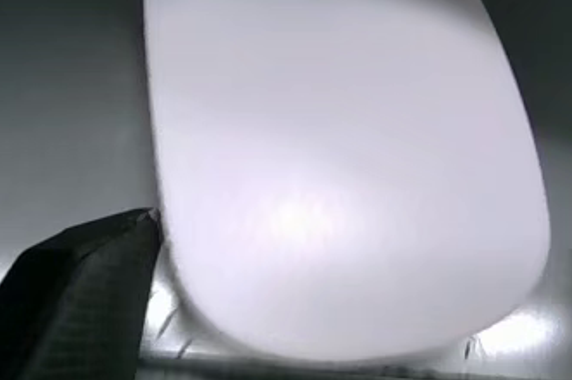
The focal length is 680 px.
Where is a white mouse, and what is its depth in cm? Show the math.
Position in the image: (332, 130)
Opposite edges: (152, 136), (520, 97)
Size in pixels = √((520 − 152)² + (136 − 97)²) = 370 px
Real size ≈ 5.9 cm
Distance = focal length × real size / size in pixels = 680 × 5.9 / 370 = 10.8 cm
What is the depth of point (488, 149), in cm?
10.5
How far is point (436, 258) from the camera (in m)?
0.09
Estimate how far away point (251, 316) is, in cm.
8.6
